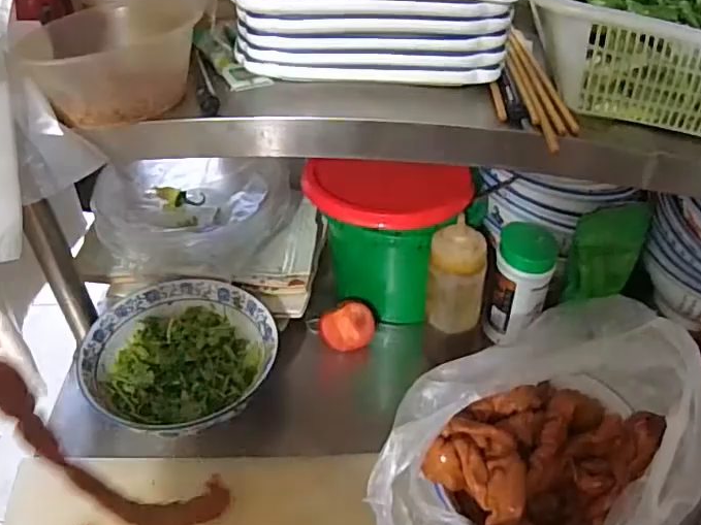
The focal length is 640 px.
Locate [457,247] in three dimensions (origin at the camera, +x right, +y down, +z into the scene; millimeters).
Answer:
(104, -18, 614)

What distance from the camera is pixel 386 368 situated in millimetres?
798

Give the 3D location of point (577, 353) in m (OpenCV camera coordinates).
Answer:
(0.181, 0.063, 0.477)

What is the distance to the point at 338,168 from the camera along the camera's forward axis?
27.87 inches

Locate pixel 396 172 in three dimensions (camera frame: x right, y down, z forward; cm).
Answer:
(5.2, -10.1, 70.4)

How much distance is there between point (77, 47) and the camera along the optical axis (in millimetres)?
546

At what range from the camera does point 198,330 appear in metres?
0.66

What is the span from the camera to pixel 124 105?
500 mm

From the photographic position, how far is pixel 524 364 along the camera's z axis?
48.6 cm

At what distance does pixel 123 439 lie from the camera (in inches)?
25.47

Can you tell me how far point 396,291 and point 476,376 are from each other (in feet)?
0.87

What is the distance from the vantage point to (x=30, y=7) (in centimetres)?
61.5

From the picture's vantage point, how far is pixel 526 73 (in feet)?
1.92
